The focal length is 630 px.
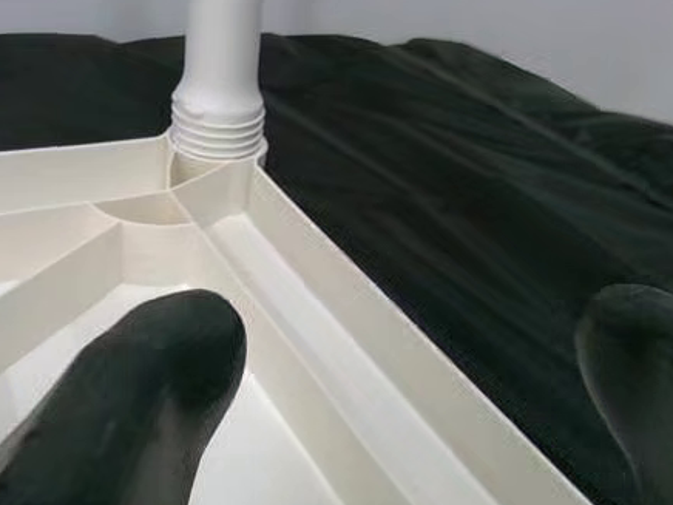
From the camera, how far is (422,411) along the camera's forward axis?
0.24m

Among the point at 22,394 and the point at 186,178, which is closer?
the point at 22,394

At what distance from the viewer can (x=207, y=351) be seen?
84mm

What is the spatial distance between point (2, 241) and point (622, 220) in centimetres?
35.5

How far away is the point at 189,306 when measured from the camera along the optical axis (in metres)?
0.09

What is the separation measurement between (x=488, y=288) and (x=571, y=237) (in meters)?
0.09

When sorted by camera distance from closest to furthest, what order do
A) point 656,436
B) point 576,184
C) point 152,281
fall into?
1. point 656,436
2. point 152,281
3. point 576,184

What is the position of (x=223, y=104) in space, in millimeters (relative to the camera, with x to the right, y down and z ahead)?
(-54, -71, 304)

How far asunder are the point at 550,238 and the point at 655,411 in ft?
1.00

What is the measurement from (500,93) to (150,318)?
20.99 inches

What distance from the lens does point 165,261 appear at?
11.00 inches

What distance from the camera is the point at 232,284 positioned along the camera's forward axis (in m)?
0.26

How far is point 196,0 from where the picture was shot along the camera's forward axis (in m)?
0.29

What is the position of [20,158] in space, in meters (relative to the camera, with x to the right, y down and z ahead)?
(-0.144, -0.043, 0.291)

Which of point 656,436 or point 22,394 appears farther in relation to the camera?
point 22,394

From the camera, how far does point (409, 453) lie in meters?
0.22

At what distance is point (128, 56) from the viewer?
476 millimetres

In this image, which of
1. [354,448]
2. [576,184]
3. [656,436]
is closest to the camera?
[656,436]

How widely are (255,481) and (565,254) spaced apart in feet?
0.76

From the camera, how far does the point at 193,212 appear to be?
0.999ft

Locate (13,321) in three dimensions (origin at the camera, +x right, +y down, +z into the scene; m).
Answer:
(-0.117, 0.025, 0.229)

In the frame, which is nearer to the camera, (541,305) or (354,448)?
(354,448)

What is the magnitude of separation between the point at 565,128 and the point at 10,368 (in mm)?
447
